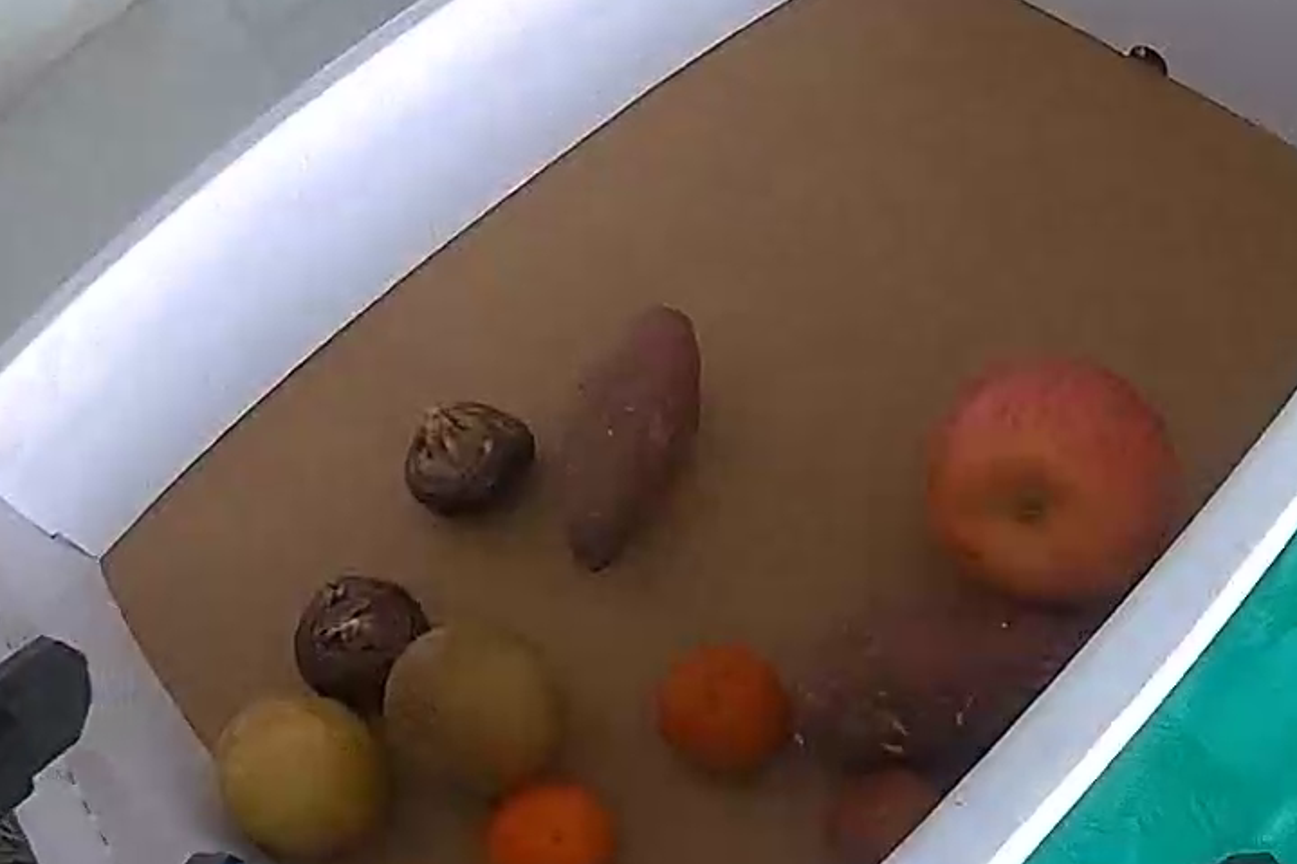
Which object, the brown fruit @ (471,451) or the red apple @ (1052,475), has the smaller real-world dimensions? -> The brown fruit.
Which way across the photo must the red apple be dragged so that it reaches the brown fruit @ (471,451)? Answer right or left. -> Left.
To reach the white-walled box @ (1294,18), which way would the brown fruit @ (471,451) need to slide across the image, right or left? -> Right.
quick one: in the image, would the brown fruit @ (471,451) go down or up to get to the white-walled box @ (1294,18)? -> Up.
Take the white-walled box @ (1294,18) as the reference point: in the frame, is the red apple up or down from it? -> Down.
